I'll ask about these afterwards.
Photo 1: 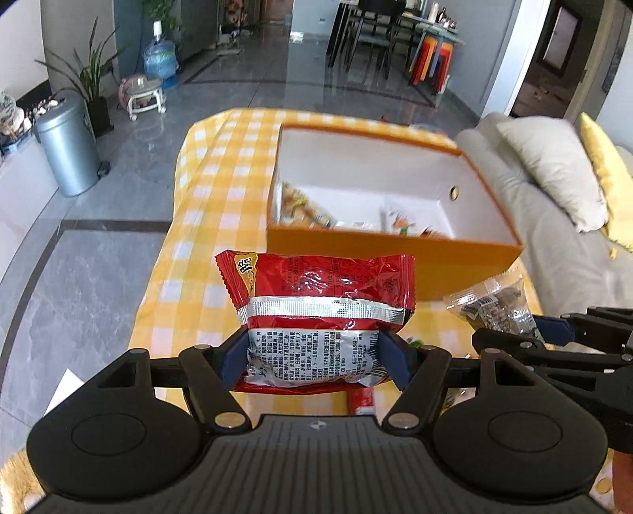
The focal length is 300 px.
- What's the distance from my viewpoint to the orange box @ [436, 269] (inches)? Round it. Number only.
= 12
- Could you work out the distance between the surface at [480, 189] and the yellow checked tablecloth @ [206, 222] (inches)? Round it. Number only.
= 16
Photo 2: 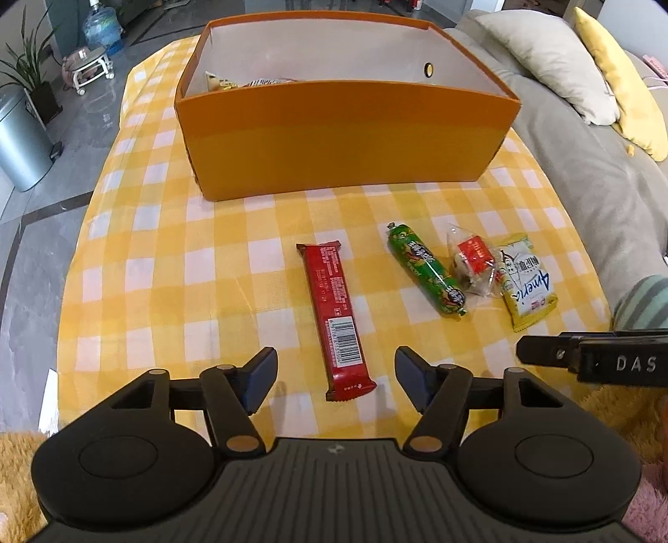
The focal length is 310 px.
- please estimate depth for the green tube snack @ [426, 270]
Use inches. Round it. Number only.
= 9
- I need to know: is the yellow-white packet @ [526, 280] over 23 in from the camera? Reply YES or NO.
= NO.
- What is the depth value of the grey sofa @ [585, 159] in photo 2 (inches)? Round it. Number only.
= 17
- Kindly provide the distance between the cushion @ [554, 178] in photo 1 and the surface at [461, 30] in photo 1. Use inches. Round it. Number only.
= 101
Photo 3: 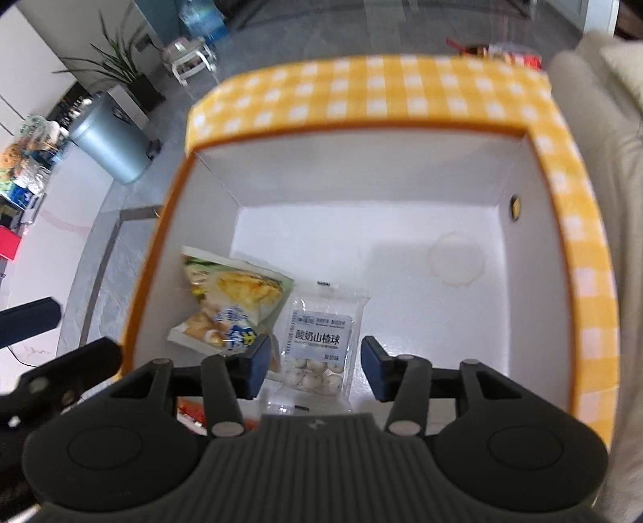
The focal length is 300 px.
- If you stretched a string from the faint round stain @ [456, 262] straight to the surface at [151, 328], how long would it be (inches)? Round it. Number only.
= 11
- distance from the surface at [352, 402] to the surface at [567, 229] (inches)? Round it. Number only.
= 8
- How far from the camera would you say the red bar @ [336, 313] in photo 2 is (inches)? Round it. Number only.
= 9
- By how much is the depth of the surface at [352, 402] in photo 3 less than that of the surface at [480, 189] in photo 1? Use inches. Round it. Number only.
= 5
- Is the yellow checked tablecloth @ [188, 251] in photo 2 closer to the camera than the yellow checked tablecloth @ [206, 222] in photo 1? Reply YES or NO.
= YES.
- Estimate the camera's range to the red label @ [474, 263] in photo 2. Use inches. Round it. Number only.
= 9
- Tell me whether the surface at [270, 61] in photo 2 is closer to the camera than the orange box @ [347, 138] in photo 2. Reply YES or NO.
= NO.
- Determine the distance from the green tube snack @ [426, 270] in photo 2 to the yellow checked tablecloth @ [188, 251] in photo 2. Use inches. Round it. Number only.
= 8
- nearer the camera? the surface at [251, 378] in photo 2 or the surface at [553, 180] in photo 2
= surface at [251, 378] in photo 2
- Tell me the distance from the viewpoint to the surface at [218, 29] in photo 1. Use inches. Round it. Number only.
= 104
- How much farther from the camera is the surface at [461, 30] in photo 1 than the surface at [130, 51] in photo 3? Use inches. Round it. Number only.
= 34
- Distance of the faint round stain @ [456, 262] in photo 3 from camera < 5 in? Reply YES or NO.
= NO.
